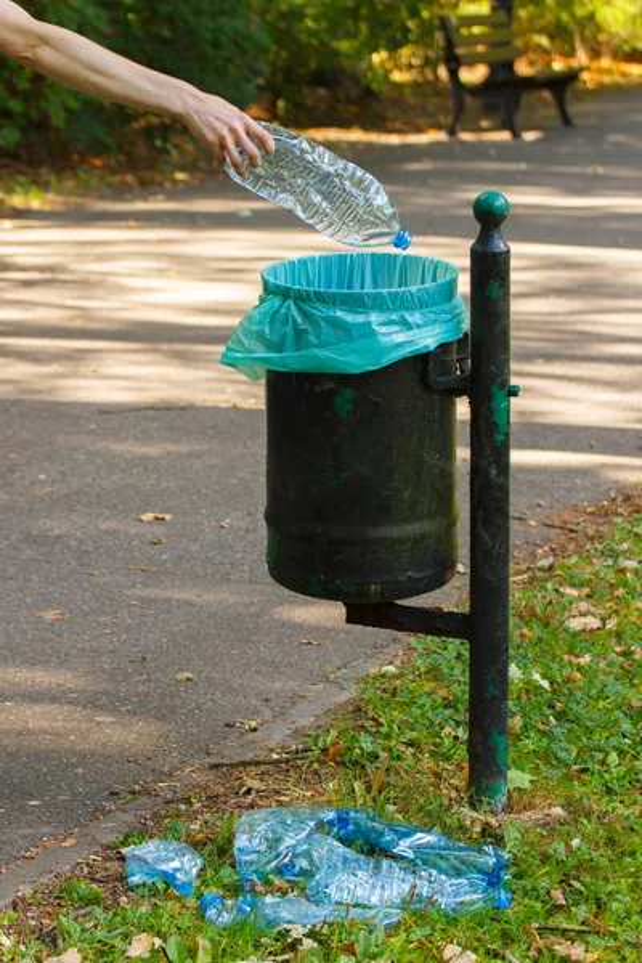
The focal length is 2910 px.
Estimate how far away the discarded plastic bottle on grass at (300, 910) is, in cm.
580.5
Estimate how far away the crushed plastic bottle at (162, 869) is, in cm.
608.6
